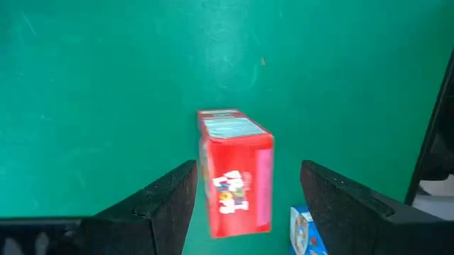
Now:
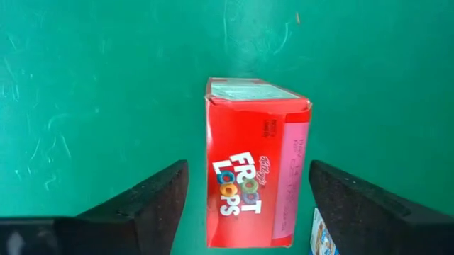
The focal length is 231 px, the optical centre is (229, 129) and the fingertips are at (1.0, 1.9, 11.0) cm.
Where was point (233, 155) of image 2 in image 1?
[227, 173]
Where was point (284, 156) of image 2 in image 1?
[259, 171]
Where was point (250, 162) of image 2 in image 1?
[238, 177]
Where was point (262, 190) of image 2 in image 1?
[247, 194]
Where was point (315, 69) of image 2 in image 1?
[279, 98]
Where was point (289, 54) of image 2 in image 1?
[259, 88]
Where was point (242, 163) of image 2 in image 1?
[233, 177]
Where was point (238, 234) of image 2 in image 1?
[233, 226]
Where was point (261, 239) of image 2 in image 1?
[249, 228]
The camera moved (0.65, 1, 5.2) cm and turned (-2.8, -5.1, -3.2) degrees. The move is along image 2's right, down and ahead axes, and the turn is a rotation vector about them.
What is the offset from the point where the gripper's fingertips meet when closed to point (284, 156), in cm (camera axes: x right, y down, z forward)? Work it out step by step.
Match in image 1: (259, 171)
Lens distortion: small, but the parallax is too slight for a reliable depth
Estimated depth ≈ 9.2 cm
Right of the camera = (x − centre x) × depth / focal length = (284 − 229) × 9.2 / 231 = 2.2 cm
Down from the camera = (y − centre y) × depth / focal length = (156 − 129) × 9.2 / 231 = 1.1 cm
Offset = (right, down, depth) − fingertips = (2.2, 1.1, 9.2) − (1.0, 1.9, 11.0) = (1.2, -0.8, -1.8) cm
Between the fingers? maybe
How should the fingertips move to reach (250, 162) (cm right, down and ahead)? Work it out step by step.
Match in image 1: (238, 177)
Lens distortion: small
With the camera's turn undone = (238, 177) rotated by (2.8, 5.1, 3.2) degrees = (256, 167)
Parallax in x = 256 − 250 = 6 px, too small to triangulate
Estimated depth ≈ 9.1 cm
Right of the camera = (x − centre x) × depth / focal length = (250 − 229) × 9.1 / 231 = 0.8 cm
Down from the camera = (y − centre y) × depth / focal length = (162 − 129) × 9.1 / 231 = 1.3 cm
Offset = (right, down, depth) − fingertips = (0.8, 1.3, 9.1) − (1.0, 1.9, 11.0) = (-0.2, -0.6, -1.9) cm
Between the fingers? maybe
